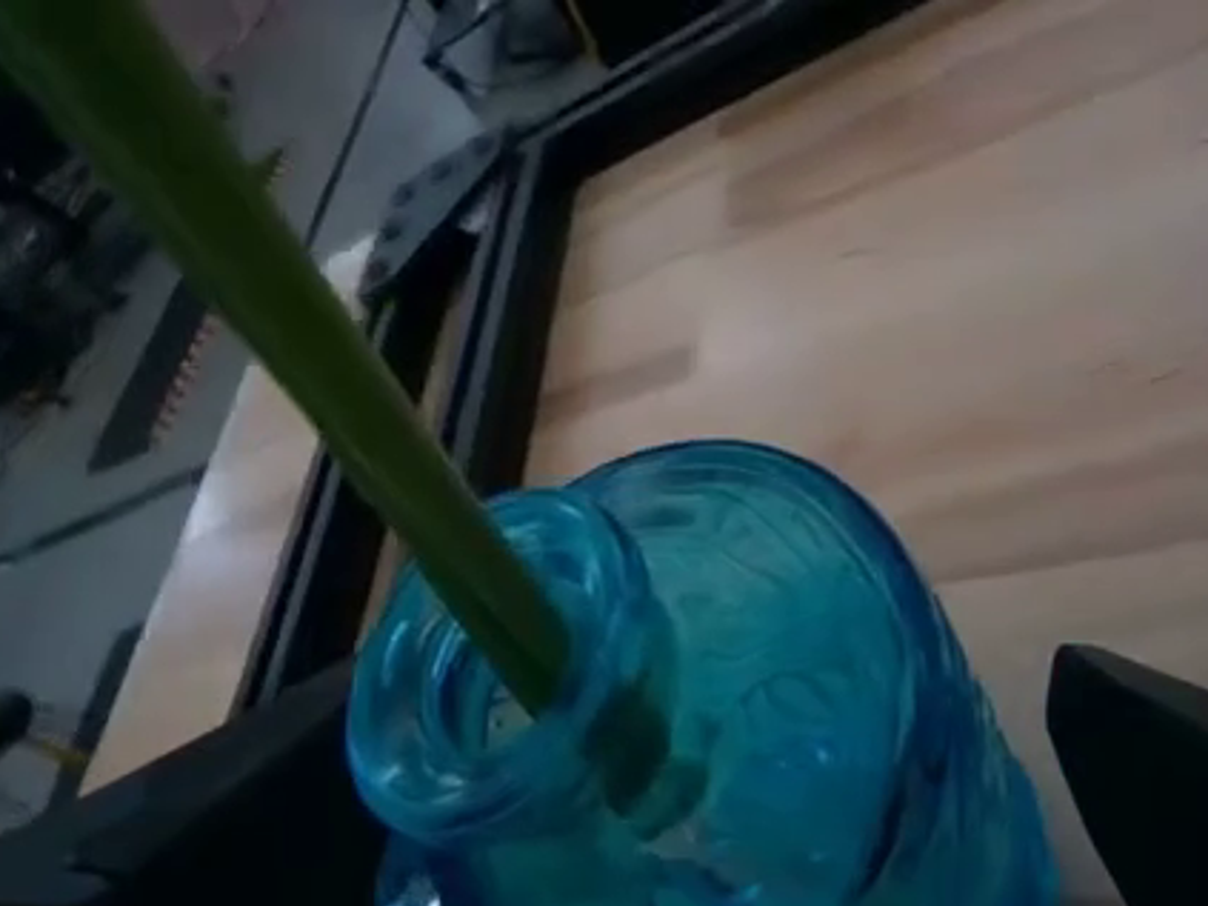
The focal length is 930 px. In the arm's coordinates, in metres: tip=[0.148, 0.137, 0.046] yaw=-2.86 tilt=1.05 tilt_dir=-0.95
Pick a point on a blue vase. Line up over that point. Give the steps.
Blue vase: pixel (678, 773)
Going straight down, the gripper lands at: (740, 684)
Gap right in the image ≈ 0.002 m
Gap up in the image ≈ -0.017 m
Image right, in the arm's axes = (cos(yaw), sin(yaw)) = (cos(-2.86), sin(-2.86)) = (-0.961, -0.278)
Image up, in the arm's axes = (-sin(yaw), cos(yaw)) = (0.278, -0.961)
Move = gap right × image right + gap up × image up = 0.002 × (-0.961, -0.278) + (-0.017) × (0.278, -0.961) = (-0.007, 0.016) m
Goal = tip + move = (0.148, 0.137) + (-0.007, 0.016) = (0.141, 0.153) m
Distance to move = √((-0.007)² + 0.016²) = 0.017 m
Already lined up (within 0.02 m)? 0.017 < 0.02, so yes
